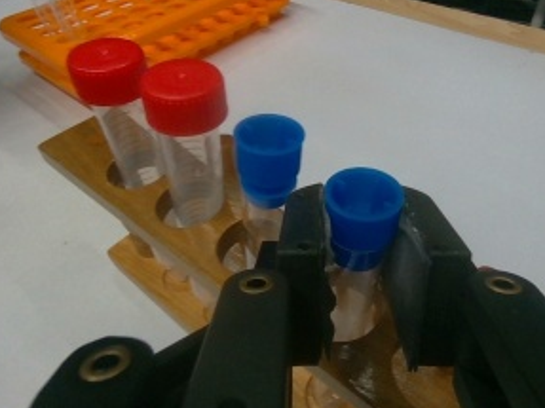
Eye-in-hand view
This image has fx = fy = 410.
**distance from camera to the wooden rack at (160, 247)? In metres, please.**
0.132 metres

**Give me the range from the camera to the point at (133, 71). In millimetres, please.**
118 millimetres

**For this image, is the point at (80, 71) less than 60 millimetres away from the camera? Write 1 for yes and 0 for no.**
0

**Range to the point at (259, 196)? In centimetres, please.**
8.8 centimetres

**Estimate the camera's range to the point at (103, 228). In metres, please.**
0.255 metres

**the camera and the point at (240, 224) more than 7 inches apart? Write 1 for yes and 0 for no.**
0

